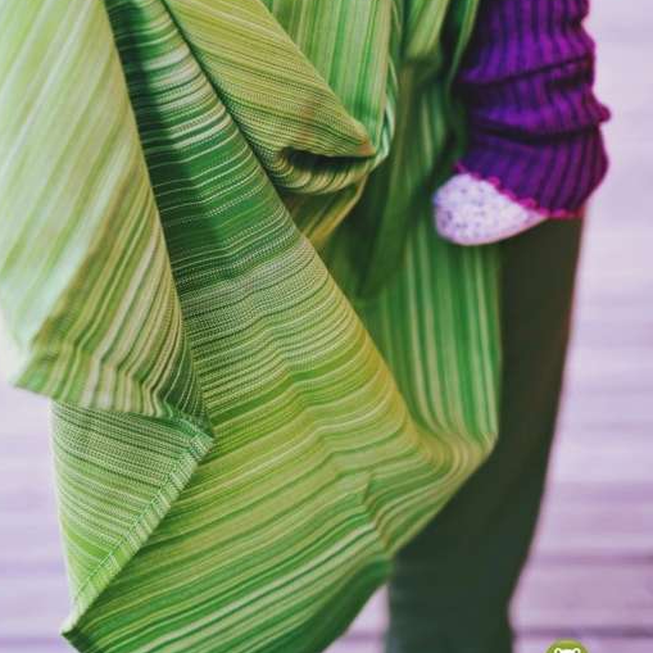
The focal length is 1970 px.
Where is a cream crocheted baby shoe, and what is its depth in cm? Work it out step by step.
Position in the image: (479, 212)
Opposite edges: (434, 203), (542, 222)
Apparent span = √((542 - 434)² + (222 - 203)²) = 110 px
Actual span ≈ 7.5 cm
Depth = focal length · actual span / apparent span = 1970 · 7.5 / 110 = 134.3 cm
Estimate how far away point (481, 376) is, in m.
1.428
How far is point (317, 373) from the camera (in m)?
1.277
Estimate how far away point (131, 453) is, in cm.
122.2
